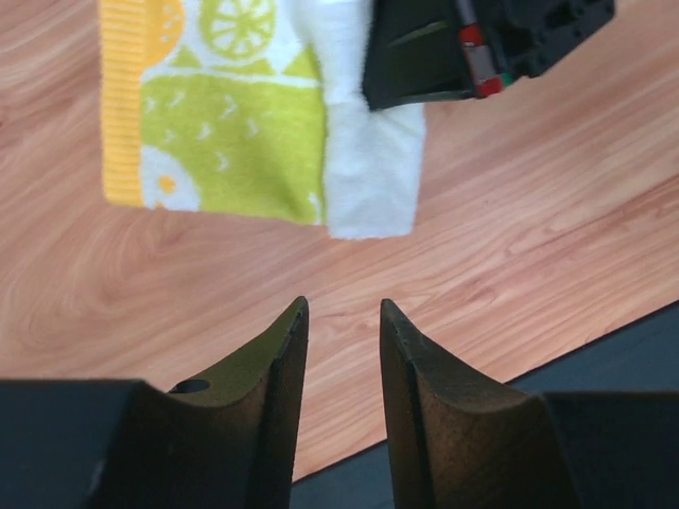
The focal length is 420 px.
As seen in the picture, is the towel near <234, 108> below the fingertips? no
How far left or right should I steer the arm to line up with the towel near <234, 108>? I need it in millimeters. 55 mm to the left
